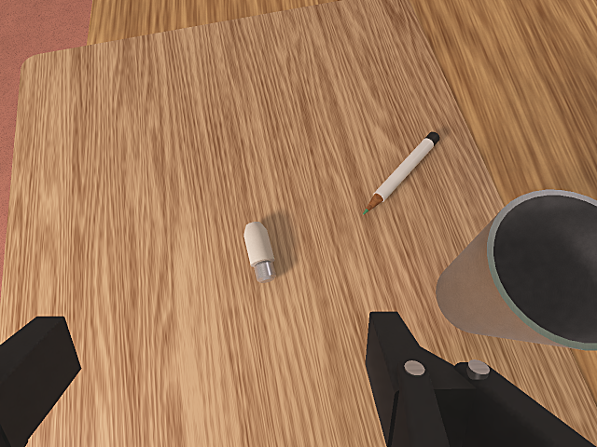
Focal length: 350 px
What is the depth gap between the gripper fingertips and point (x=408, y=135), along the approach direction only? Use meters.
Close to 0.220 m.
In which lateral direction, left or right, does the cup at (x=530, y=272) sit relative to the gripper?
My answer: right.
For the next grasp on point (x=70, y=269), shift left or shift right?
I'm going with left.
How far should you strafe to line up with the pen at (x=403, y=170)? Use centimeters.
Estimate: 11.1 cm right.
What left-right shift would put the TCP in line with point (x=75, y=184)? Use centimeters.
Around 16.2 cm left.
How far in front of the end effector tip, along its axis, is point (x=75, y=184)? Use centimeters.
Around 19.9 cm to go.
